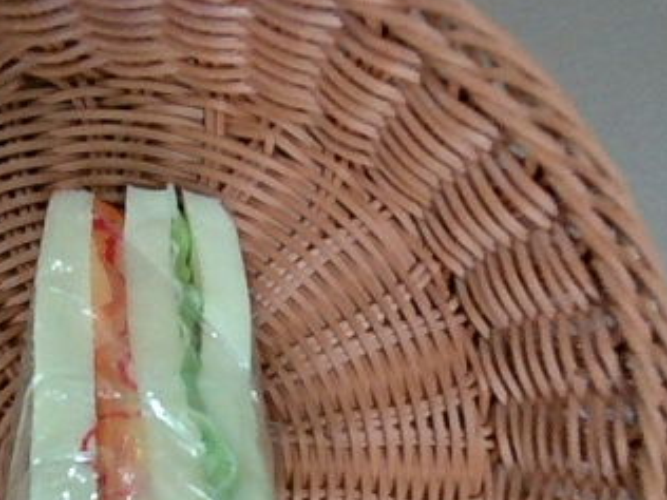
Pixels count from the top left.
[request] I'm trying to tell which is farther from the camera, the spot at (172, 266) or the basket located at (484, 359).
[reply] The basket located at (484, 359).
[request] I'm trying to tell which is farther from the camera, the spot at (570, 11) or the spot at (558, 176).
[reply] The spot at (570, 11).
[request] I'm trying to tell which is farther from the camera, the spot at (290, 264) or the spot at (26, 450).
[reply] The spot at (290, 264).
